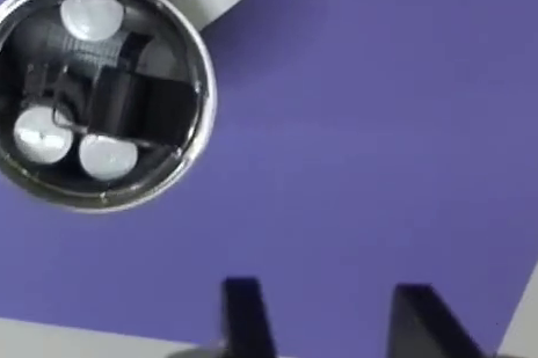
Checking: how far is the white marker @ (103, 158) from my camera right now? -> 30.6 cm
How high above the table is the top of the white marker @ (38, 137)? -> 9.1 cm
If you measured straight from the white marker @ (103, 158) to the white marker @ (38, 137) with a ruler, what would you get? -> 2.4 cm
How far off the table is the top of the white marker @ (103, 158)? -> 9.3 cm
